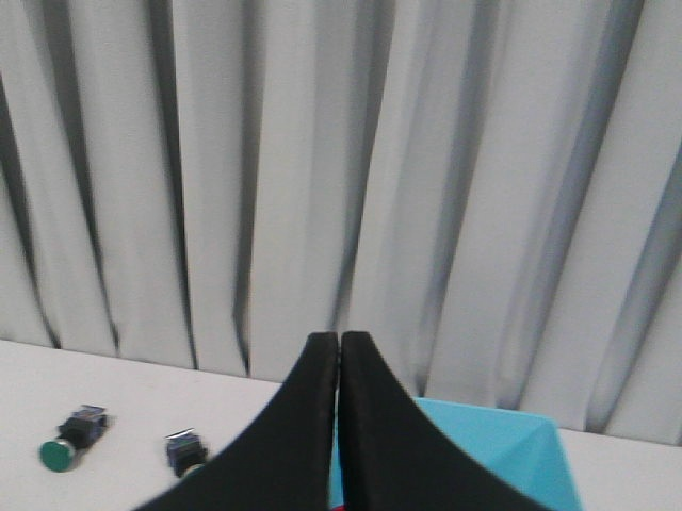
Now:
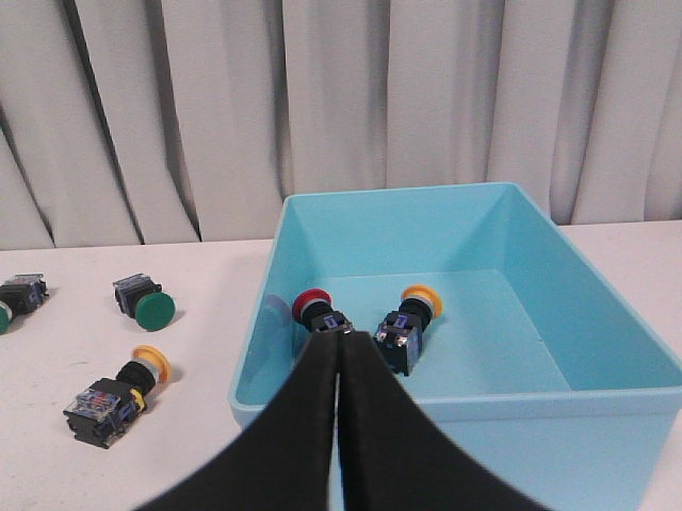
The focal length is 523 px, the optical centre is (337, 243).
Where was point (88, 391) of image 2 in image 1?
out of view
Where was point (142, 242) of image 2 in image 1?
[196, 367]
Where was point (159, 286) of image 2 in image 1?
[205, 452]
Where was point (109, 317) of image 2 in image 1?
[158, 470]
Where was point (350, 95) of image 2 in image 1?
[410, 288]
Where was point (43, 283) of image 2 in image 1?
[104, 417]
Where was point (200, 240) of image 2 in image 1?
[249, 376]
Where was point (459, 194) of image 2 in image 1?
[500, 417]
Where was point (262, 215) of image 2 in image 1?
hidden
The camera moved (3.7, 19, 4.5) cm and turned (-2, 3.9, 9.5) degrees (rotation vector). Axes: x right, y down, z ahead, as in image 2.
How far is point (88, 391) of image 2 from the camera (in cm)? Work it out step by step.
Match in image 1: out of view, so can't triangulate
Estimated depth ≈ 39.6 cm
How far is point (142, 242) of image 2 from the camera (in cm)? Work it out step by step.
Match in image 1: (196, 367)
Lens distortion: small
Corrected for the turn = (196, 367) rotated by (2, -3.9, -9.5) degrees = (180, 375)
Disparity in y = 375 - 242 = 133 px
Pixels from centre = 375 - 243 = 132 px
Depth = (focal length · move down - pixels from centre · move ahead) / disparity = (523 · 19 - 132 · 4.5) / 133 = (9937 - 594) / 133 = 9343 / 133 = 70.2 cm
